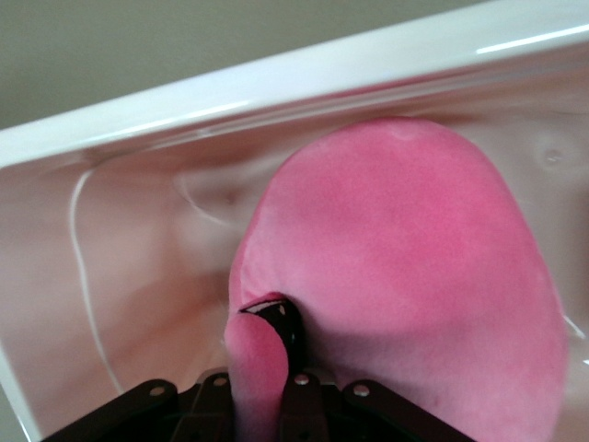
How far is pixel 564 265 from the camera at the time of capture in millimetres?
213

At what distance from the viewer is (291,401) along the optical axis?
0.335ft

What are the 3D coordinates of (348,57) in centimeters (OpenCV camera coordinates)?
(1.2, -3.9, 8.3)

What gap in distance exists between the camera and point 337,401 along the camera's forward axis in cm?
11.2

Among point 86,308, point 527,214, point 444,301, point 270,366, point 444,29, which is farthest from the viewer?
point 527,214

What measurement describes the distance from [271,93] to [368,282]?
93mm

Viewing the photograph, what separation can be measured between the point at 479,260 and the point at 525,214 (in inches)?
3.34

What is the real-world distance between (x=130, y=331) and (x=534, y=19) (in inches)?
9.26

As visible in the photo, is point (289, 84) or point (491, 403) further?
point (491, 403)

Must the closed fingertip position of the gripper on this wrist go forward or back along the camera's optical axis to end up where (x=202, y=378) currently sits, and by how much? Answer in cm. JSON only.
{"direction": "back", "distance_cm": 4.0}

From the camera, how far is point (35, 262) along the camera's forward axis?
165mm

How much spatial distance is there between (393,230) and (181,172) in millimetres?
161

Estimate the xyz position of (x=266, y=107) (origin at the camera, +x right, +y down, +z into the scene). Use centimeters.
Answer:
(-0.8, -3.0, 9.2)

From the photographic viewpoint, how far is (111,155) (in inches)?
6.10

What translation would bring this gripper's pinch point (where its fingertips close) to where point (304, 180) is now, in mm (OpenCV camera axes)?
(14, -79, 1)

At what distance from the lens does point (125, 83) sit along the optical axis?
0.253 m

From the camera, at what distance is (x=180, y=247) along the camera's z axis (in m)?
0.264

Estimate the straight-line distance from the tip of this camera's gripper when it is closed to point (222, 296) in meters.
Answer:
0.123

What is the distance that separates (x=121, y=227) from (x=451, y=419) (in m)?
0.197

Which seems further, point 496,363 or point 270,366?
point 496,363

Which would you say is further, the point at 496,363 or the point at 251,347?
the point at 496,363

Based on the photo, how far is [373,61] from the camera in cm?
8.2

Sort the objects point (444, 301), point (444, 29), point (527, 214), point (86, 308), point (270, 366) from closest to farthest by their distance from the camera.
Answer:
point (444, 29) → point (270, 366) → point (444, 301) → point (86, 308) → point (527, 214)

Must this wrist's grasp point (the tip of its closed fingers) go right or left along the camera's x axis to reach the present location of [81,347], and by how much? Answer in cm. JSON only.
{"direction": "left", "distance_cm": 10.3}

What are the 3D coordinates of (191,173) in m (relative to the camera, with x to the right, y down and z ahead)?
(-0.074, -0.035, 0.252)

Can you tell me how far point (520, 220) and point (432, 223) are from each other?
0.050 metres

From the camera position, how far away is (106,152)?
12.8 cm
